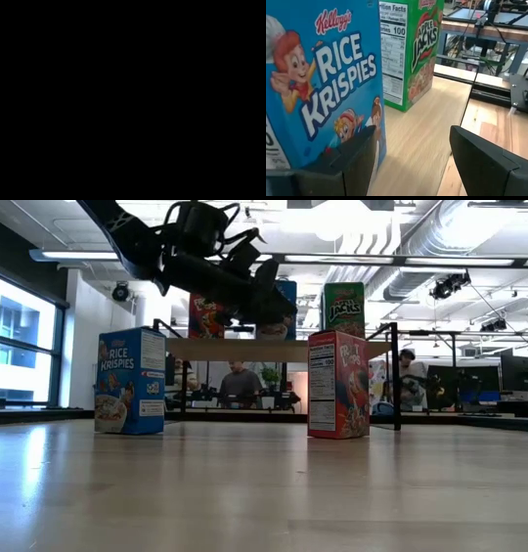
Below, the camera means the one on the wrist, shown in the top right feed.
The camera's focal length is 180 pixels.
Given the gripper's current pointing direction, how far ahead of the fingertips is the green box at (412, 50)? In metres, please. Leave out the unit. 0.074
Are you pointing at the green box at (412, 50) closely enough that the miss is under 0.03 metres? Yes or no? no
